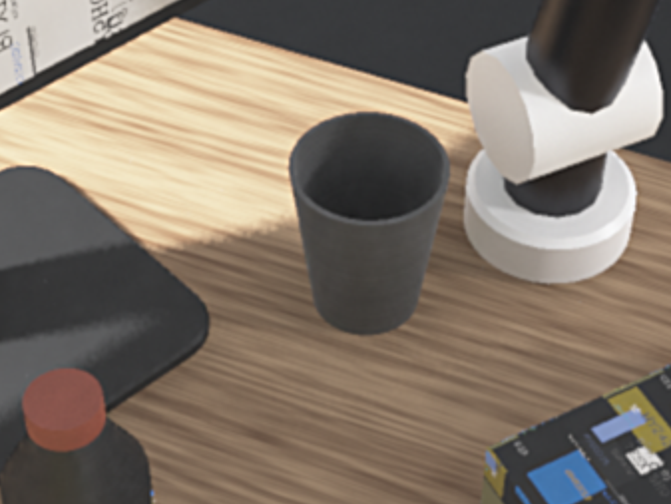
Determine whether the cup at (367, 186) or the spot at (594, 441) is closer to the camera. The spot at (594, 441)
Determine whether the spot at (387, 283) or the spot at (448, 110) is closer to the camera. The spot at (387, 283)
Determine whether the spot at (452, 94) or the spot at (500, 222) is closer to the camera. The spot at (500, 222)
Determine whether the spot at (658, 405) or the spot at (568, 214) is closer to the camera. The spot at (658, 405)
